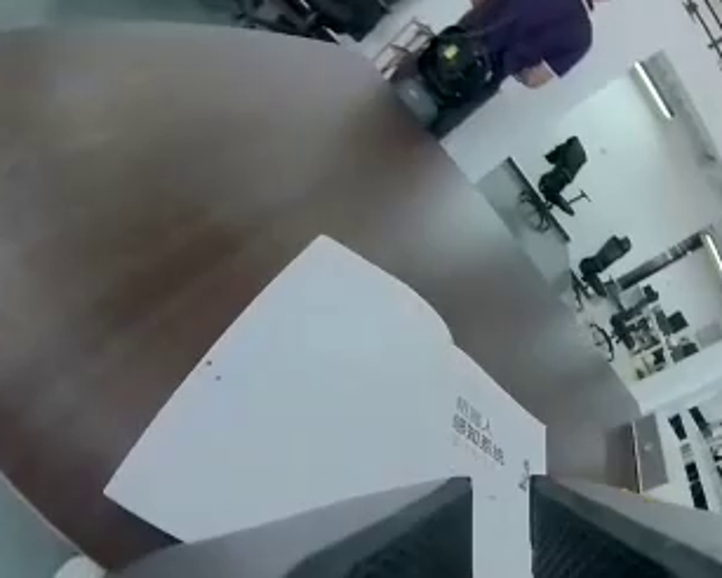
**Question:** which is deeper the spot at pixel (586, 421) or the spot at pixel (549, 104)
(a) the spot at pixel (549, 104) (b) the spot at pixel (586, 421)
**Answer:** (a) the spot at pixel (549, 104)

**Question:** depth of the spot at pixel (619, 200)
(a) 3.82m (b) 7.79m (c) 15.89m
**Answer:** (a) 3.82m

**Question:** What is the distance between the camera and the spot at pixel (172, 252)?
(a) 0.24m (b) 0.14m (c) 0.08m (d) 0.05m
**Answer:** (a) 0.24m

